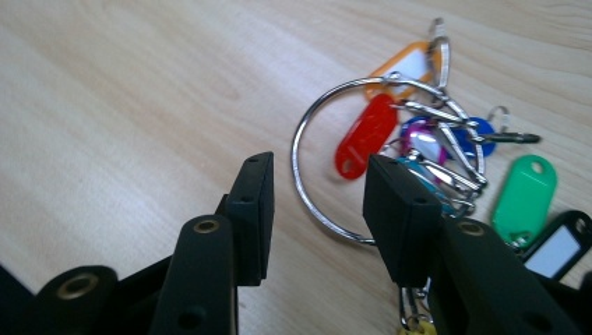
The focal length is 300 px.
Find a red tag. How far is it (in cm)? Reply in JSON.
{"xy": [374, 124], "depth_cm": 14.6}
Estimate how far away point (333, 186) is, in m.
0.152
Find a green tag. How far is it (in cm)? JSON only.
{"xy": [531, 182], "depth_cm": 14.6}
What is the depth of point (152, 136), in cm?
16.1
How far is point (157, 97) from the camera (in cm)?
16.6
